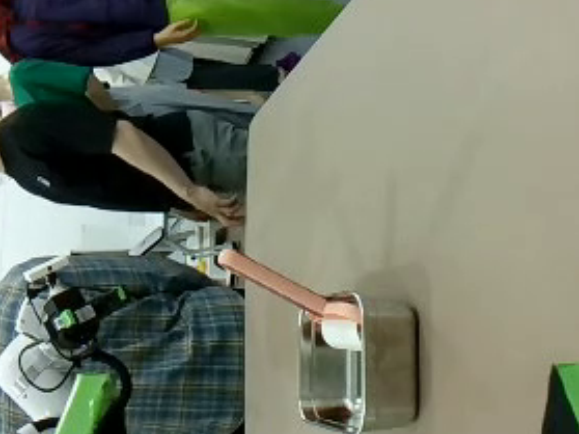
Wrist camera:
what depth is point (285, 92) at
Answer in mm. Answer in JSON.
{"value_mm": 1105}
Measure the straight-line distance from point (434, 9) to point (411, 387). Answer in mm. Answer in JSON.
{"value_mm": 331}
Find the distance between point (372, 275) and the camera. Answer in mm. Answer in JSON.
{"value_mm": 748}
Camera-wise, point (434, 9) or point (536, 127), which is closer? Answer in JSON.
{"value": "point (536, 127)"}
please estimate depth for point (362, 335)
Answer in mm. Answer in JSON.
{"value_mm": 609}
